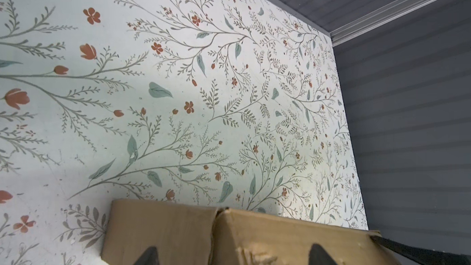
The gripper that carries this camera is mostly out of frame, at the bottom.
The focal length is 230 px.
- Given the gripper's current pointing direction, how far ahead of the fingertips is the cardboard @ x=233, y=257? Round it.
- roughly 1 centimetre
